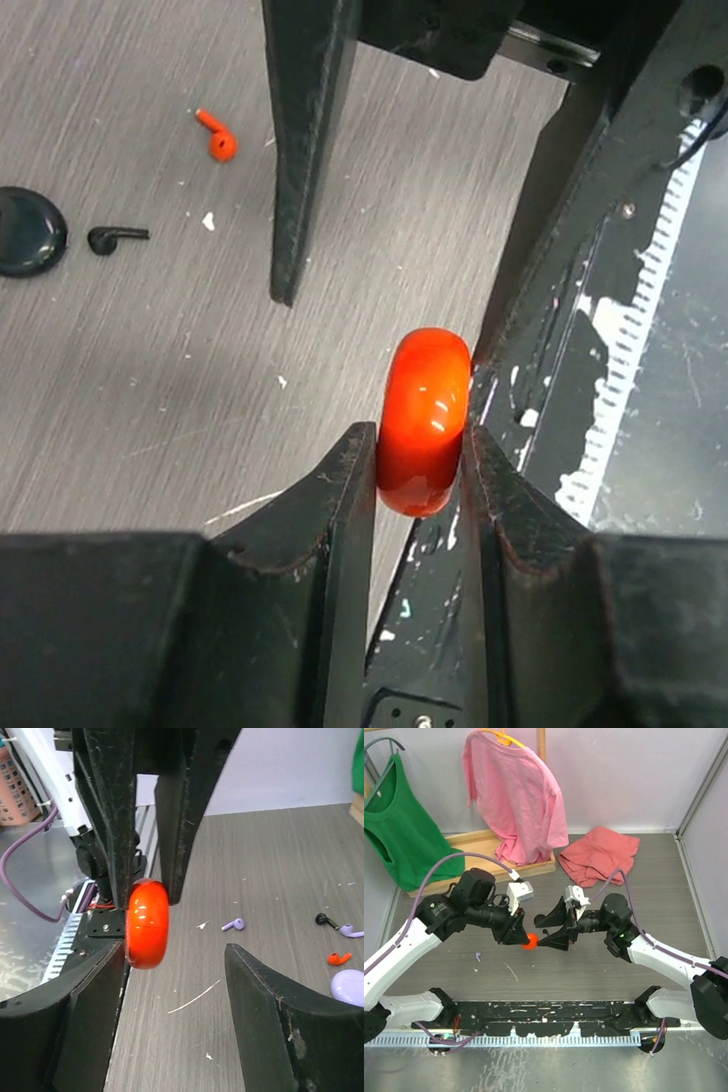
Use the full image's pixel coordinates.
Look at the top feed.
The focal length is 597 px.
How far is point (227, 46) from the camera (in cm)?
36.3
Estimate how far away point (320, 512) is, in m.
0.087
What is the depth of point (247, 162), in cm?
36.7
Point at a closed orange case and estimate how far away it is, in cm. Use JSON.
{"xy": [422, 418], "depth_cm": 13.4}
